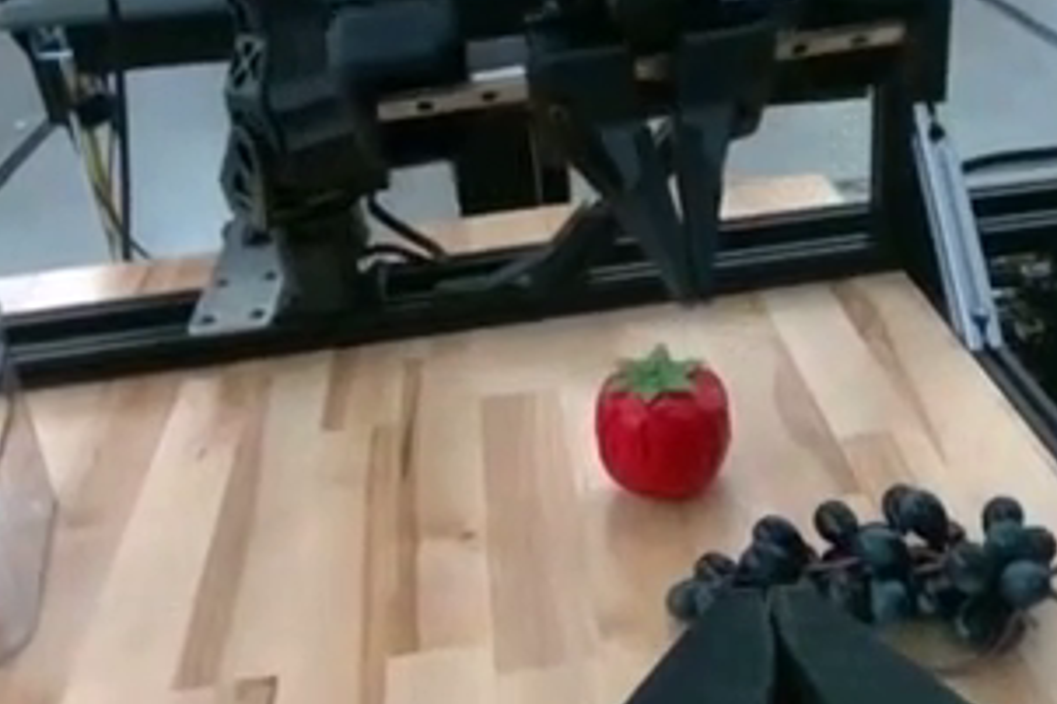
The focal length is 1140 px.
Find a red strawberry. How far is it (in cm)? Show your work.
Location: (663, 429)
Edge pixels: (637, 496), (683, 360)
Span in the image = √((683 - 637)² + (496 - 360)²) = 144 px
True span ≈ 6.6 cm
Distance = focal length · true span / span in the image = 1140 · 6.6 / 144 = 52.2 cm
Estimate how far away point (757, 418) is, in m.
0.597
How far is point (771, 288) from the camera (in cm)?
72.3
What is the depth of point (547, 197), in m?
1.061
